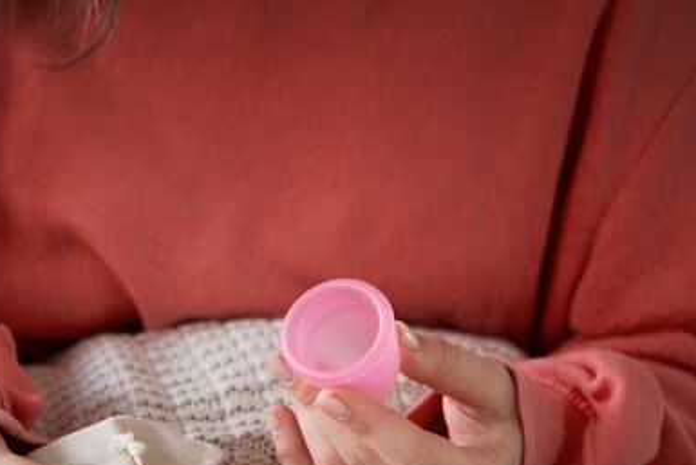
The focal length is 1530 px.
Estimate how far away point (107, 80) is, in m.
0.729
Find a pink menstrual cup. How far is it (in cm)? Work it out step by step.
Position in the image: (344, 337)
Edge pixels: (291, 304), (396, 373)
Span in pixels = sqrt((396 - 291)^2 + (373 - 304)^2) = 126 px
Physical span: about 4.8 cm
Depth = focal length * physical span / span in pixels = 1530 * 4.8 / 126 = 58.3 cm
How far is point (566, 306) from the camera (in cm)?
76.4
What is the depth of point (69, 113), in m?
0.732
